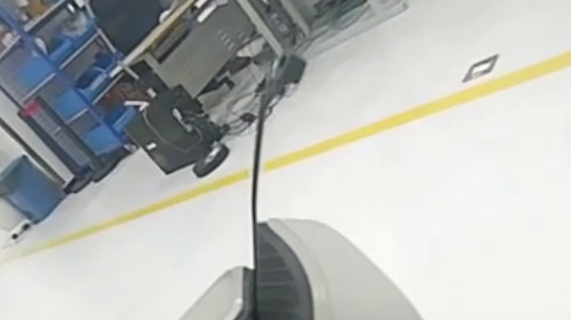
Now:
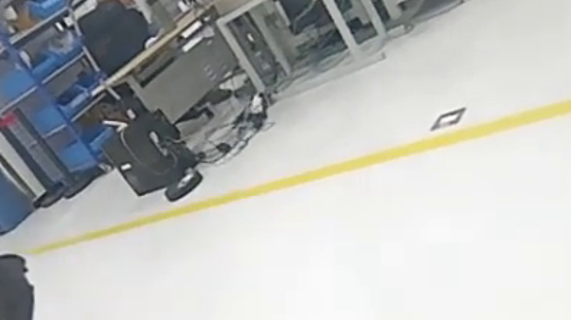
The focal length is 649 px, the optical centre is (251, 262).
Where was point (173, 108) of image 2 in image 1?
[193, 82]
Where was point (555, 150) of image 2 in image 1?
out of view
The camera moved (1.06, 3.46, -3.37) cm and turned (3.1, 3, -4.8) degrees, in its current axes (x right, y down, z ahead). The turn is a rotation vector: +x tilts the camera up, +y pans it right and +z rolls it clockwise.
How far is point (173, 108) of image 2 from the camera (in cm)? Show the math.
Match in image 1: (193, 82)
Lens distortion: small
With the camera's turn undone = (193, 82) rotated by (-3.1, -3, 4.8) degrees = (173, 113)
Parallax in y = 113 - 108 = 5 px, too small to triangulate
Depth ≈ 414.6 cm
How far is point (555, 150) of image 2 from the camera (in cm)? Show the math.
Match in image 1: out of view, so can't triangulate
Depth ≈ 198.0 cm
